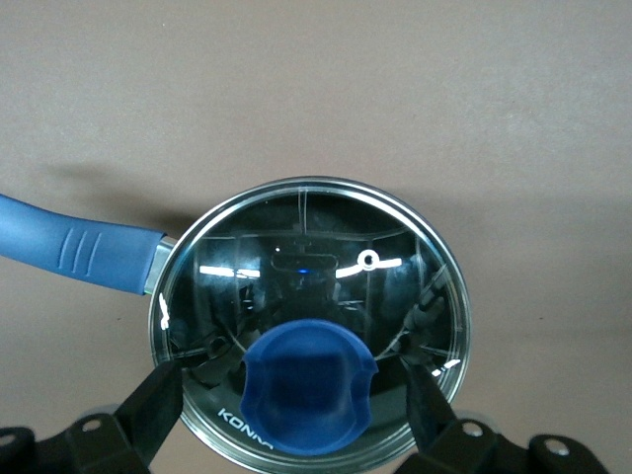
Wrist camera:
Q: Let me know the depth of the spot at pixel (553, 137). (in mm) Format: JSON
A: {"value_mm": 268}
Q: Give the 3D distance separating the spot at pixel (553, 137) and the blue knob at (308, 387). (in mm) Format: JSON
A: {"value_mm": 242}
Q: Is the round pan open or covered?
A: Covered
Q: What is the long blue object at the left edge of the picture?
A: A pan handle
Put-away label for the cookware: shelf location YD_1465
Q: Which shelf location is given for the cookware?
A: YD_1465
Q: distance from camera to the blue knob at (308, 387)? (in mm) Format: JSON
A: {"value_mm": 160}
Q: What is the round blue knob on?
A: The blue knob is on the clear glass lid.
